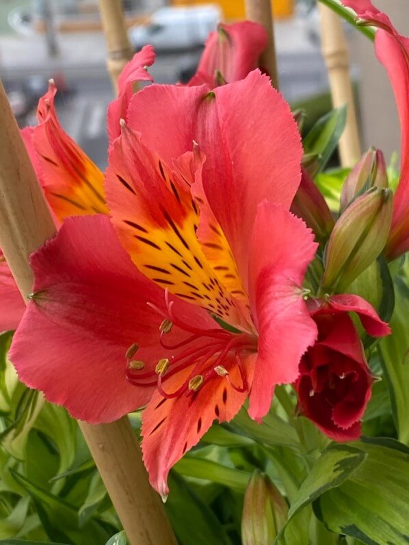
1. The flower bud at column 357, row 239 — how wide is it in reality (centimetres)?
approx. 1.0 cm
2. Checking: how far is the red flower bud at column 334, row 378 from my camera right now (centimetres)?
approx. 17.2 cm
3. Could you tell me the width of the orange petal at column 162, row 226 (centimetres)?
approx. 1.5 cm
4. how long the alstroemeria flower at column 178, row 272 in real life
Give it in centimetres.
approx. 7.5 cm
